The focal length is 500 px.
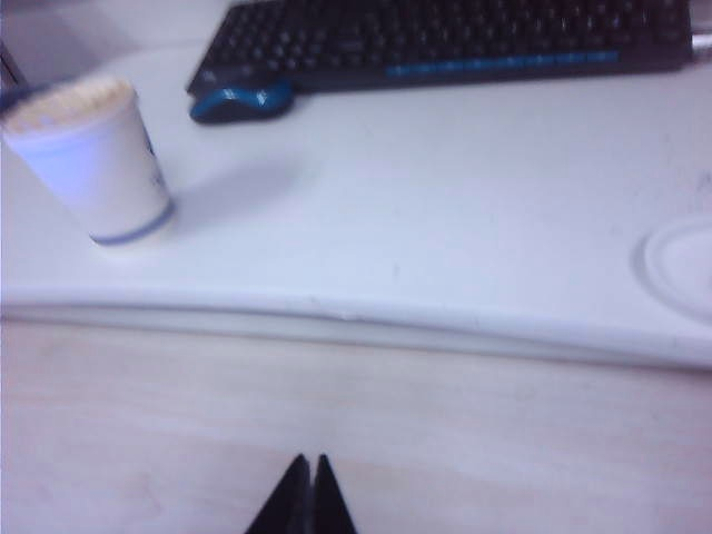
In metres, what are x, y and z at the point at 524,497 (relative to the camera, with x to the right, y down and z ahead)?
(0.075, 0.108, 0.235)

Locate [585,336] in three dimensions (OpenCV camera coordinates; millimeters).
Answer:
(100, 32, 228)

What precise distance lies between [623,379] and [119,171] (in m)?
0.298

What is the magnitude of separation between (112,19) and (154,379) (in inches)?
22.10

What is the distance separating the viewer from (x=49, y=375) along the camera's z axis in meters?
0.343

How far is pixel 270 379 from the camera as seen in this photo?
1.017 feet

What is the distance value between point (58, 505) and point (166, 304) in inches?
4.67

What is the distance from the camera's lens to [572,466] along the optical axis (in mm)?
243

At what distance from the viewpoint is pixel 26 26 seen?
0.708m

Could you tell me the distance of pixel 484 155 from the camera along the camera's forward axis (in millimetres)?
340

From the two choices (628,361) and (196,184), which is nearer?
(628,361)

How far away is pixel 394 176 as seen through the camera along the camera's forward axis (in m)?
0.341

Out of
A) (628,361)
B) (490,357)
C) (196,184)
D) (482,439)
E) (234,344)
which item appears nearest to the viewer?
(628,361)

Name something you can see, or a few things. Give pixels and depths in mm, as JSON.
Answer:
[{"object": "cup", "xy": [95, 167], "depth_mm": 278}, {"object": "blue mouse", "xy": [239, 100], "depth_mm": 431}, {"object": "black keyboard", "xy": [444, 38], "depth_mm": 433}, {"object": "feathers", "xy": [70, 102], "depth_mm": 303}]

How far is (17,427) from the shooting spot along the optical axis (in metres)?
0.314

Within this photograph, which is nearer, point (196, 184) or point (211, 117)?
point (196, 184)

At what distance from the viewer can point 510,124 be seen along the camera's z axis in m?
0.365

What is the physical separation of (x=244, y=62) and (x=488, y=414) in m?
0.400
